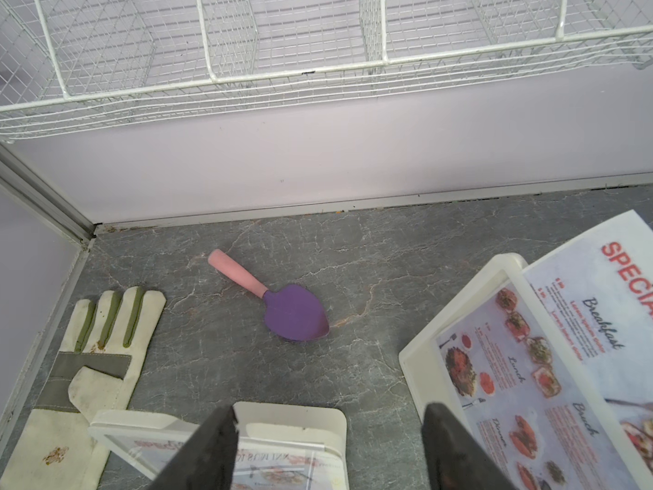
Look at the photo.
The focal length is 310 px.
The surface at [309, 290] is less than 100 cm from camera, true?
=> yes
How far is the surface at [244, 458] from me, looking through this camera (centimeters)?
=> 19 cm
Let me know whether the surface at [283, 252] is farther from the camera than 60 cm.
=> no
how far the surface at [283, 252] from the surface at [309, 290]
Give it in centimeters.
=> 8 cm
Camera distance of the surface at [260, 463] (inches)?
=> 8 in
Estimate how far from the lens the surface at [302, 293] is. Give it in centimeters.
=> 45 cm
